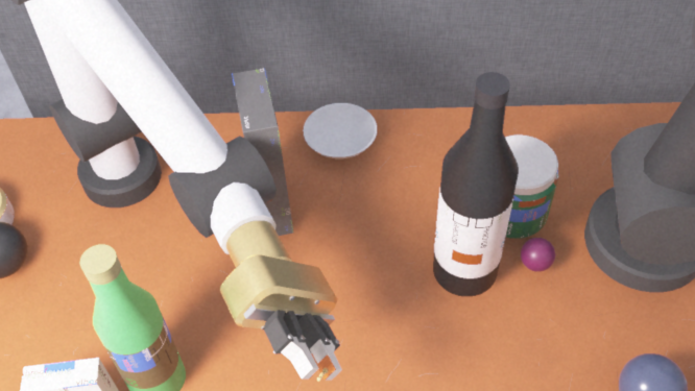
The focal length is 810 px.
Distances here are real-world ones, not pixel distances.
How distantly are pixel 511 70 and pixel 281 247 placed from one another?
0.740 metres

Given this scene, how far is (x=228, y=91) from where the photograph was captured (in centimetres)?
140.1

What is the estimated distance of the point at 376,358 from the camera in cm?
87.8

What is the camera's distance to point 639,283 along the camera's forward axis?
0.903 metres

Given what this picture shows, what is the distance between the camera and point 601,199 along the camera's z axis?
957 millimetres

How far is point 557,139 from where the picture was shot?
1.065 metres

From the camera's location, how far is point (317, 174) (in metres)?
1.040

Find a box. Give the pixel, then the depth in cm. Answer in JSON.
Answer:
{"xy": [264, 138], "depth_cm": 84.3}

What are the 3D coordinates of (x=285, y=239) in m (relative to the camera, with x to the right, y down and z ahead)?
(-0.075, 0.053, 0.979)

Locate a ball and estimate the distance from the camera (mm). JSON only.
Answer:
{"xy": [537, 254], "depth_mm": 910}

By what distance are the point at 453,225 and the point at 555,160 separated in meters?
0.171

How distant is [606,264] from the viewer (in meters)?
0.917

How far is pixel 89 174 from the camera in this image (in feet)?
3.302

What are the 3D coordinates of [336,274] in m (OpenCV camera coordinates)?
(-0.013, 0.093, 0.945)

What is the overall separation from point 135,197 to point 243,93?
236mm

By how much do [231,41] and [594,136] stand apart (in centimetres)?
59.9
